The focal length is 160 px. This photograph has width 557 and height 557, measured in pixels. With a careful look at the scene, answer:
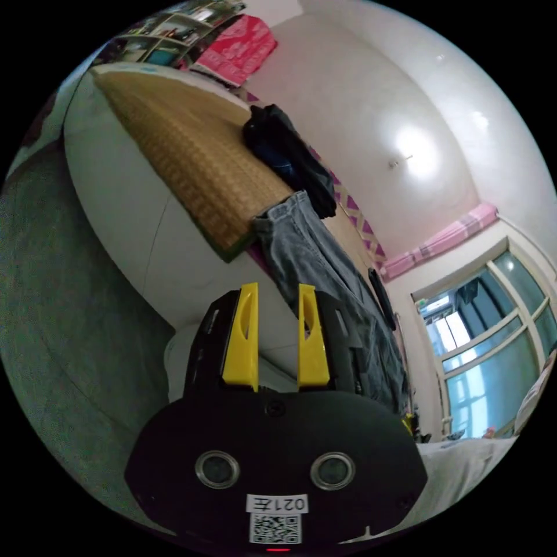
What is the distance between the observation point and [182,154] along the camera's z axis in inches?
6.45

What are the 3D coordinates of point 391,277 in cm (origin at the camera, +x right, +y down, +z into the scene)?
(143.1, -6.8, 184.7)

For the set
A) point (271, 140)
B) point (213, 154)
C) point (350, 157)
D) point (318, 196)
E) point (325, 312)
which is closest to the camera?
point (325, 312)

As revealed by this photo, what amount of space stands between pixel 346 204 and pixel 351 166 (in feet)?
1.553

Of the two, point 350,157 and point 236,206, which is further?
point 350,157

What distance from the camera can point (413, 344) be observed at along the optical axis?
1155mm

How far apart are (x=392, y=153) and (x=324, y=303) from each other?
2.193 metres

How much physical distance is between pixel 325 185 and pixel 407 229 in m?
2.000

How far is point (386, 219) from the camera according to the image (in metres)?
1.722

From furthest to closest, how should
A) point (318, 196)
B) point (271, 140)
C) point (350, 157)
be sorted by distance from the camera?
point (350, 157) → point (318, 196) → point (271, 140)

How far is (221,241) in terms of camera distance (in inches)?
8.45

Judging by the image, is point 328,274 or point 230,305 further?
point 328,274

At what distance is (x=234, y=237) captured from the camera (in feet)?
0.687

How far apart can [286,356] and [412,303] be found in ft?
5.869

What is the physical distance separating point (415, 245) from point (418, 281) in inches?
21.83

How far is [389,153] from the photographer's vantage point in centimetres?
123.3

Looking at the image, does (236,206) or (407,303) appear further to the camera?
(407,303)

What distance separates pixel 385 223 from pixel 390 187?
1.516ft

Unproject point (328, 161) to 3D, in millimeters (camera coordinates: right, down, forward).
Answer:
(524, -1371, 1512)

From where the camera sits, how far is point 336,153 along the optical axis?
143.3 centimetres

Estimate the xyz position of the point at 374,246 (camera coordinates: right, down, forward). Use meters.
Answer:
(1.265, -0.483, 1.997)

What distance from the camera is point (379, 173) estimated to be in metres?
1.420

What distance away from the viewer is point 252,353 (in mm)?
72
